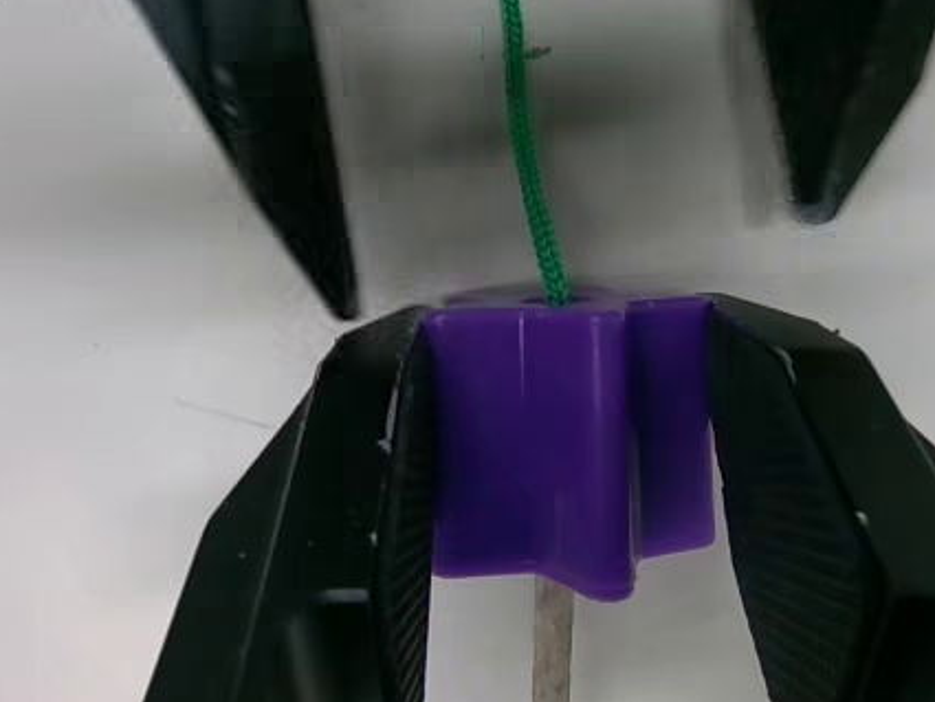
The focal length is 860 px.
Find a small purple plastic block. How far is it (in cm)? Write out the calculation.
Position in the image: (575, 450)
Endpoints: (565, 309), (577, 591)
Span in pixels = sqrt((577 - 565)^2 + (591 - 309)^2) = 282 px
Real span: about 2.9 cm
Distance from the camera = focal length * real span / span in pixels = 860 * 2.9 / 282 = 8.8 cm
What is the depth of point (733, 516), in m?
0.089
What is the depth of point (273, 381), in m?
0.107
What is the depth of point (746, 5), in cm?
11.0
